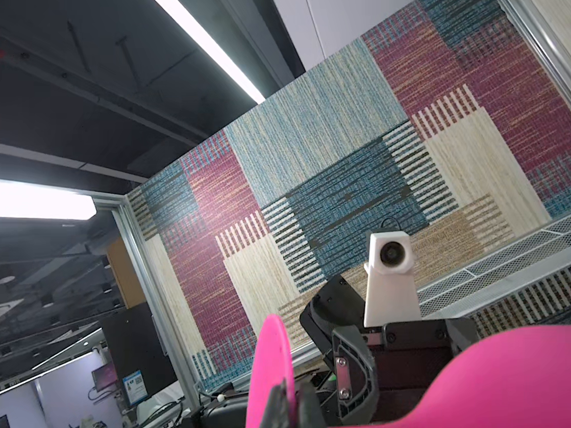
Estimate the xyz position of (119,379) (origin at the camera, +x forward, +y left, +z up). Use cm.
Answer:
(90.3, 42.6, -39.8)

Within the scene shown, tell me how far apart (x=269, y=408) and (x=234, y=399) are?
18.07 inches

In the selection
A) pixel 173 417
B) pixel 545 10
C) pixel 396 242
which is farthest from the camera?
pixel 173 417

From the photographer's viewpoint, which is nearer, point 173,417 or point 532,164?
point 532,164

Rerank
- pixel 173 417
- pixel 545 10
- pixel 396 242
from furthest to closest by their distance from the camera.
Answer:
pixel 173 417, pixel 545 10, pixel 396 242

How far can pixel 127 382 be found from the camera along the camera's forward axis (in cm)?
91.4

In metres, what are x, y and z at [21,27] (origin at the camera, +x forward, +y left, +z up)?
(2.318, 1.786, 1.187)

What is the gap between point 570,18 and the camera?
0.611m

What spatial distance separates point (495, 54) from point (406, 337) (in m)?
0.692

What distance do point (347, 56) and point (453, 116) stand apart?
0.885ft

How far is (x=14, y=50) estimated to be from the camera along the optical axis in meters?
1.905

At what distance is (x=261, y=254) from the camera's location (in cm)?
83.4

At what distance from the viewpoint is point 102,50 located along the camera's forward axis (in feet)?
9.127

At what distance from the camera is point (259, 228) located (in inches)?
32.93

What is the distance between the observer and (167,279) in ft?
2.933

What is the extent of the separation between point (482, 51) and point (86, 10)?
272.5 cm

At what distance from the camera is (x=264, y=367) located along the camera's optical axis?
0.403 ft

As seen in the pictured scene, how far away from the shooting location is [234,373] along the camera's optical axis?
843 millimetres

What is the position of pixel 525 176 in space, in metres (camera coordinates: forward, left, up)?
(0.703, -0.497, 0.073)

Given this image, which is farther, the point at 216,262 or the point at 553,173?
the point at 216,262

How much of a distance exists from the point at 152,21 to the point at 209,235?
258.0 centimetres

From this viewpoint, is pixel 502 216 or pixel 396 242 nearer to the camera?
pixel 396 242

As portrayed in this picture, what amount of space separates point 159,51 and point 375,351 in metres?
3.341
